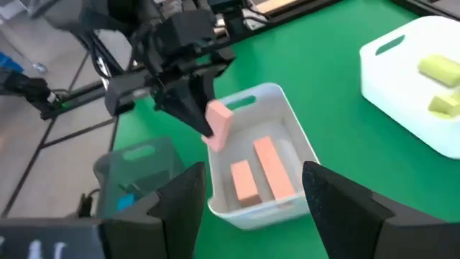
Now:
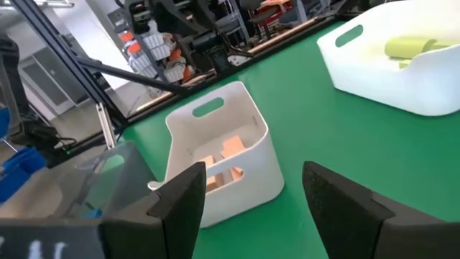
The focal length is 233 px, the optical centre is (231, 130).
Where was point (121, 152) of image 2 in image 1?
[154, 143]
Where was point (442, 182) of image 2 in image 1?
hidden
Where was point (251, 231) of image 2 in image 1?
[291, 240]
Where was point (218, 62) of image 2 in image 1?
[232, 24]
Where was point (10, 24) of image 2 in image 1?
out of view
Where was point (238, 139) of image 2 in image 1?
[269, 141]
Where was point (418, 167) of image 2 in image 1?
[432, 207]
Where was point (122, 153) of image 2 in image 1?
[155, 144]
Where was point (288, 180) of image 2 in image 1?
hidden
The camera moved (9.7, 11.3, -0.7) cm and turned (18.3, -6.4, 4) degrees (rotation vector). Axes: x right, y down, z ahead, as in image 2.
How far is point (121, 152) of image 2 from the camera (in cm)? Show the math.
Same point in image 1: (154, 143)
Lens distortion: small
With the camera's turn undone = (154, 143) rotated by (-18.3, 6.4, -4) degrees = (181, 225)
Parallax in y = 225 - 152 = 73 px
Pixels from centre = 225 - 130 = 95 px
Depth = (focal length * move down - pixels from centre * move ahead) / parallax = (233 * 11.3 - 95 * (-0.7)) / 73 = (2632.9 - (-66.5)) / 73 = 2699.4 / 73 = 37.0 cm
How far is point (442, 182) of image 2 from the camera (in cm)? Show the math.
Same point in image 1: hidden, so can't triangulate
Estimated depth: about 18.8 cm
